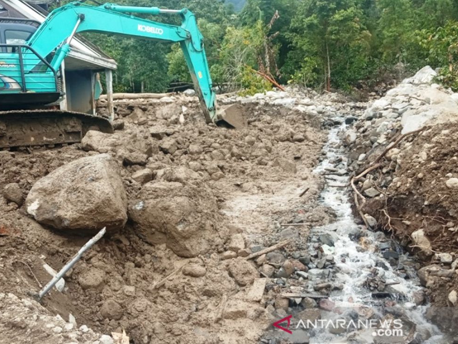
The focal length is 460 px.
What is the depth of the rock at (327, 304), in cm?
481.2
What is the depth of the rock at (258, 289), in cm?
491.4
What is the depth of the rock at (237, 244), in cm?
568.4
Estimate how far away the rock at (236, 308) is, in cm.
464.1
